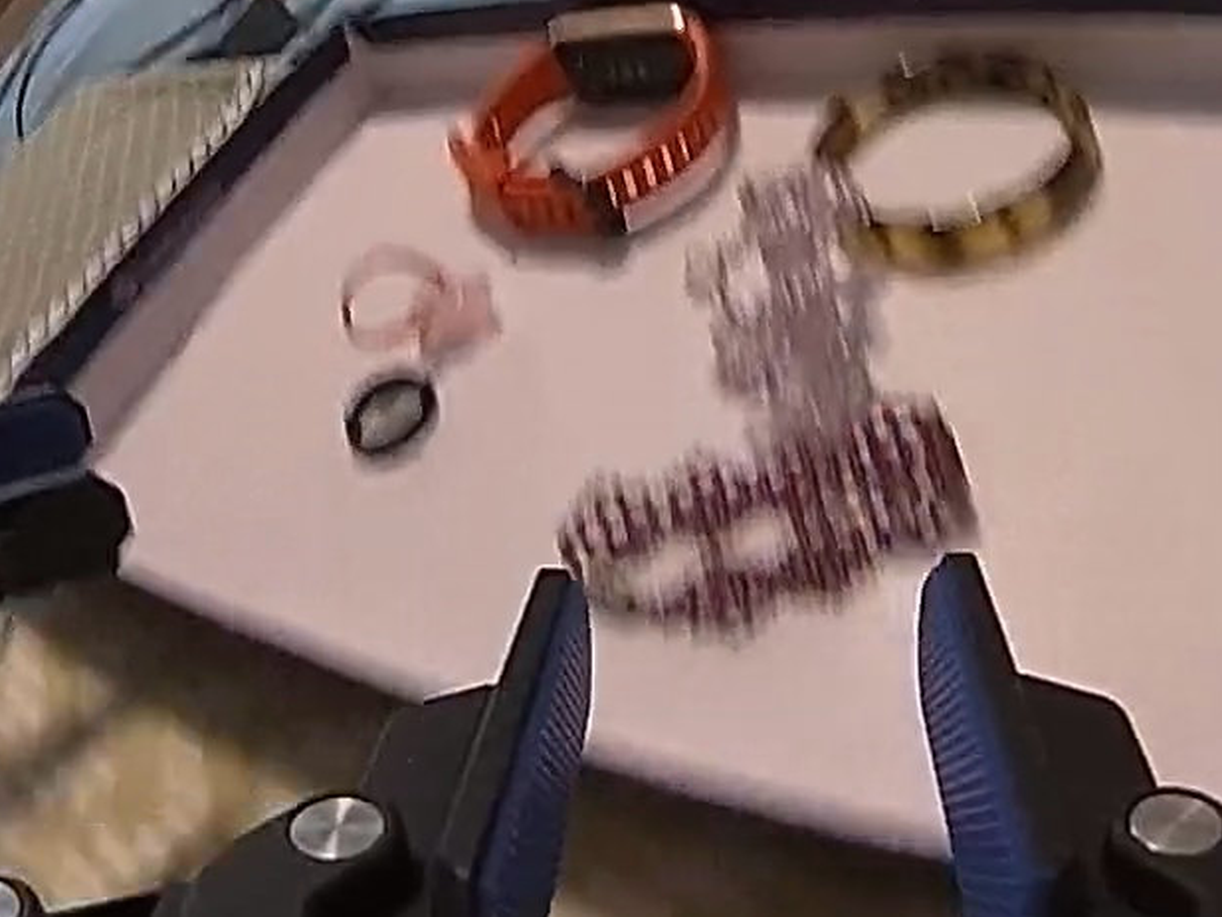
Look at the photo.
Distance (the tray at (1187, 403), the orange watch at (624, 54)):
17.1 centimeters
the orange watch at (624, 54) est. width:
6.9 centimeters
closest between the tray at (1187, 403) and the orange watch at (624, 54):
the tray
